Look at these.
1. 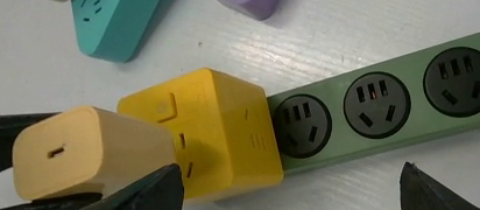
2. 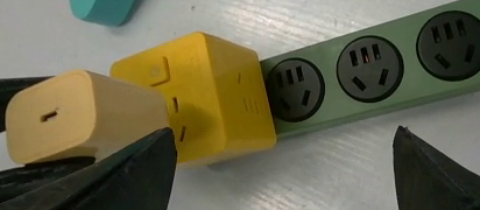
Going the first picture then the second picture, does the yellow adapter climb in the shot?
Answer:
Yes
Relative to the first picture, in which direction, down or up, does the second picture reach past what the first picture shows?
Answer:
Down
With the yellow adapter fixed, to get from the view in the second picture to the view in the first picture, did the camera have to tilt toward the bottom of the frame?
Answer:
No
